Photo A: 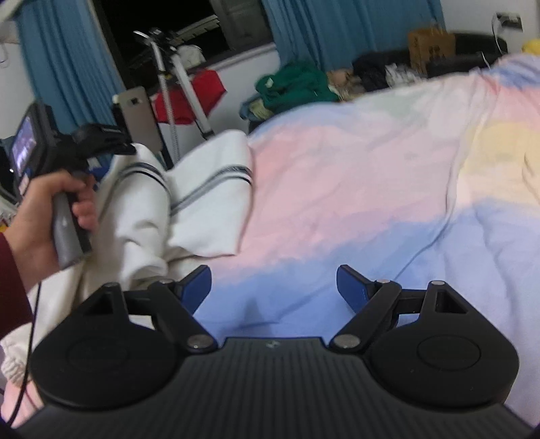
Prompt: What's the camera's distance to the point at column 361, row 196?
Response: 12.4 inches

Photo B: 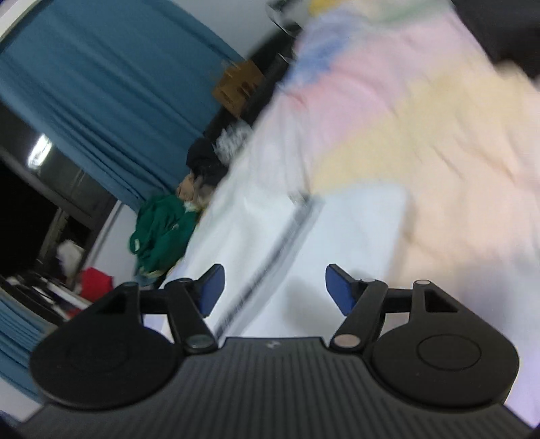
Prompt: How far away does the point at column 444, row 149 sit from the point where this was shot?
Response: 8.7 inches

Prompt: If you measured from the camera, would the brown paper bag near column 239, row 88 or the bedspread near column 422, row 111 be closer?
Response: the bedspread

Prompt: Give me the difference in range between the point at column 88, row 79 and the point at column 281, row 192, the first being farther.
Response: 28.9 inches

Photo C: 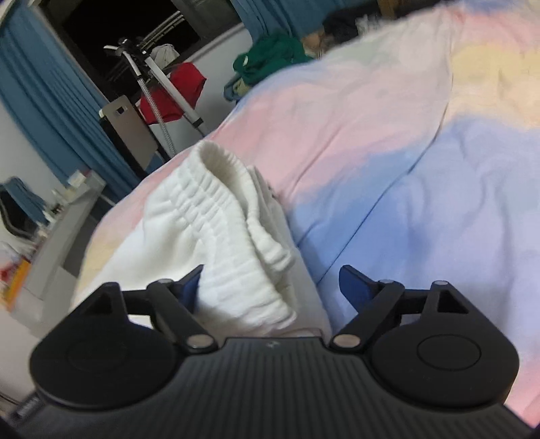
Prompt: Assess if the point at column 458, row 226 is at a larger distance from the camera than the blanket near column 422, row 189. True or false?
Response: false

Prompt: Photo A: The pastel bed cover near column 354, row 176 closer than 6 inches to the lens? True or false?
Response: false

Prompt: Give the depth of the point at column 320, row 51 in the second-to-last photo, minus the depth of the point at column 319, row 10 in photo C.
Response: -25.3 inches

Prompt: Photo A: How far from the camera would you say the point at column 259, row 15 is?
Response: 53.8 inches

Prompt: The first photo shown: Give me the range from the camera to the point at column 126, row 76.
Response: 60.3 inches

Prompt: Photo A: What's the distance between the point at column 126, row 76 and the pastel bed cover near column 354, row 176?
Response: 79.9 inches

